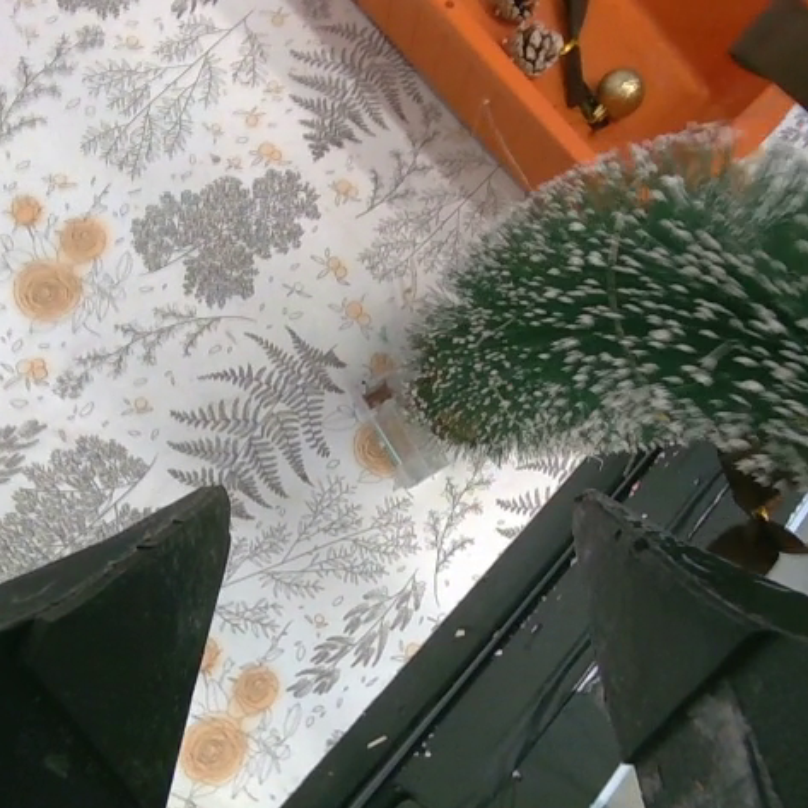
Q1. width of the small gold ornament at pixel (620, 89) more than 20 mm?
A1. yes

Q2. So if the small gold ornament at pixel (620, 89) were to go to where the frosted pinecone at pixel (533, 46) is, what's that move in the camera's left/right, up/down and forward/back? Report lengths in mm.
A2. left: 72; up: 25; back: 16

